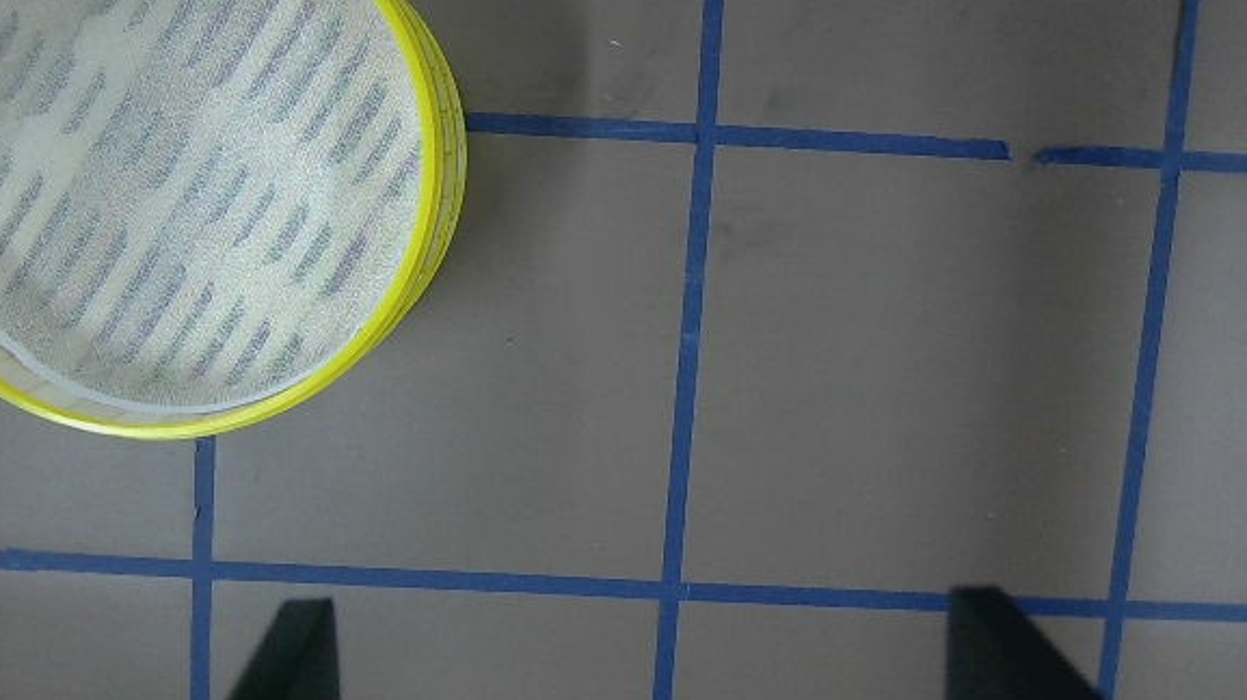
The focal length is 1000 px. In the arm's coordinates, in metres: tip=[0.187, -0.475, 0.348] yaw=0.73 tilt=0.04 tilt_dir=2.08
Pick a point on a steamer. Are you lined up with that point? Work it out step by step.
Steamer: at (156, 147)
Where the gripper would land: (580, 323)
Error right in the image ≈ -0.174 m
Error up in the image ≈ 0.086 m
Image right, in the arm's axes = (cos(yaw), sin(yaw)) = (cos(0.73), sin(0.73)) = (0.745, 0.667)
Image up, in the arm's axes = (-sin(yaw), cos(yaw)) = (-0.667, 0.745)
Move = error right · image right + error up · image up = -0.174 · (0.745, 0.667) + 0.086 · (-0.667, 0.745) = (-0.187, -0.052) m
Goal = tip + move = (0.187, -0.475) + (-0.187, -0.052) = (0.000, -0.527) m
Length of the move = √((-0.187)² + (-0.052)²) = 0.194 m
Lined up (within 0.02 m)? 0.194 ≥ 0.02, so no
